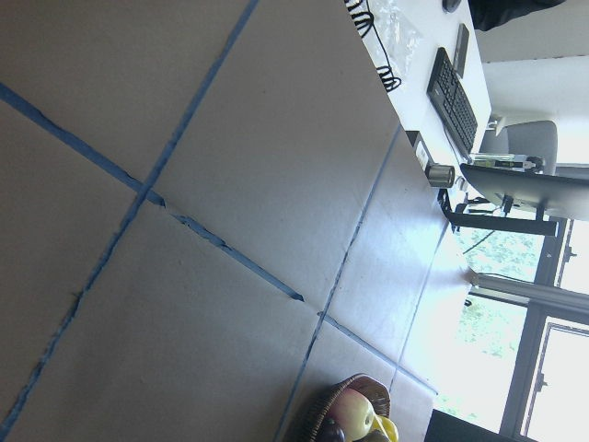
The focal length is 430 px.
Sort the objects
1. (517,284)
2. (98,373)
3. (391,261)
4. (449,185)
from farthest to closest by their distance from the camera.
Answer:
(517,284), (449,185), (391,261), (98,373)

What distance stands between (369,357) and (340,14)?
0.628 metres

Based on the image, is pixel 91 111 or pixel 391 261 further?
pixel 391 261

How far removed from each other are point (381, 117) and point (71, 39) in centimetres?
53.7

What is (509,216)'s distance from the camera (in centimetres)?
126.5

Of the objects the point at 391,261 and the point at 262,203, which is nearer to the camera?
the point at 262,203

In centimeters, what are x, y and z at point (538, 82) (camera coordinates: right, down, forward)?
(123.6, -71.5, 216.3)

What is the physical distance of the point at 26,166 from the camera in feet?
1.059

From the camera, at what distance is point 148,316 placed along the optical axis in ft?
1.407

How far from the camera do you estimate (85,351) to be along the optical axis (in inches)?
14.97

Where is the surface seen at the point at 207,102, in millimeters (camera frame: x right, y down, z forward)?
(-92, -127, 451)

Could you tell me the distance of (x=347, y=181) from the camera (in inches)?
27.47

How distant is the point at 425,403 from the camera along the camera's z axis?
1.195 meters

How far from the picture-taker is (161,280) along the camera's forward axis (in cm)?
43.5

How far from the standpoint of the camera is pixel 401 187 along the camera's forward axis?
871 mm

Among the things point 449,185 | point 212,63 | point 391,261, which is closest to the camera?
point 212,63

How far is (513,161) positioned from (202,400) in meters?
1.335

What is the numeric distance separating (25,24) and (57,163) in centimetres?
10.2

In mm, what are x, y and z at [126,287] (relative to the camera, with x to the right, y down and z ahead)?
(-159, 61, 405)

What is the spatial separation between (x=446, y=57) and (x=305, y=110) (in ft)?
2.595

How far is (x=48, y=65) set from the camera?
1.068ft

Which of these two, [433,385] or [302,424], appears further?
[433,385]

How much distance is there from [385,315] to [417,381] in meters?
0.334
